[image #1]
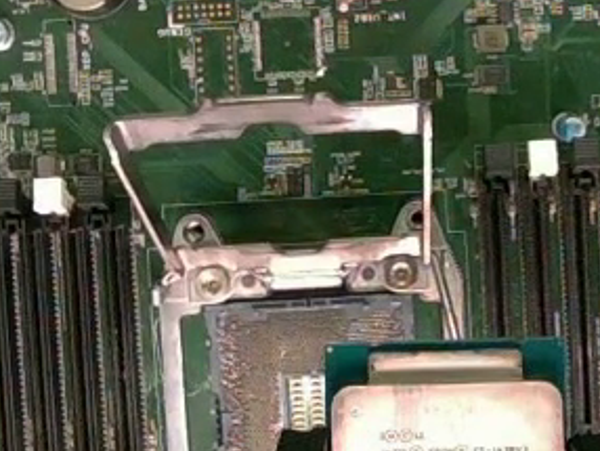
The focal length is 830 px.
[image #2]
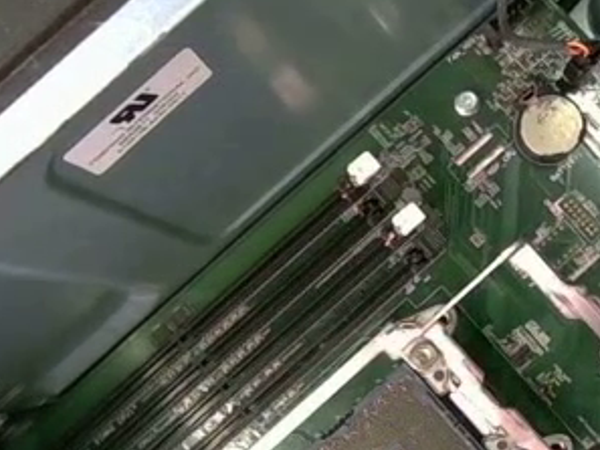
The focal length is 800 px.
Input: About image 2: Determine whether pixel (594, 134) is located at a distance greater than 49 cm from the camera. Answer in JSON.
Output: {"value": false}
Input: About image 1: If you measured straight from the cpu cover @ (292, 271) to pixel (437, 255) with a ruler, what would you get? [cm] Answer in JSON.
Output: {"value_cm": 3.5}
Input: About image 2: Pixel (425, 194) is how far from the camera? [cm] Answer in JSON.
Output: {"value_cm": 25.7}
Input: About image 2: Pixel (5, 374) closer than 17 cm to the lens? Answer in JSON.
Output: {"value": false}
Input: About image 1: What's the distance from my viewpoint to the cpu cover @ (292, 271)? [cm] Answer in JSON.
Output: {"value_cm": 20.5}
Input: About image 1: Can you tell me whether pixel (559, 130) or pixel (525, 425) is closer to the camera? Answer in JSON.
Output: {"value": "pixel (525, 425)"}
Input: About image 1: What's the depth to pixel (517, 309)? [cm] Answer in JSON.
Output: {"value_cm": 20.5}
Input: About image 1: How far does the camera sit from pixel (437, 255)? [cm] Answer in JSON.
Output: {"value_cm": 20.3}
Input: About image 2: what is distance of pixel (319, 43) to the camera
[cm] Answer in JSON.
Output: {"value_cm": 18.5}
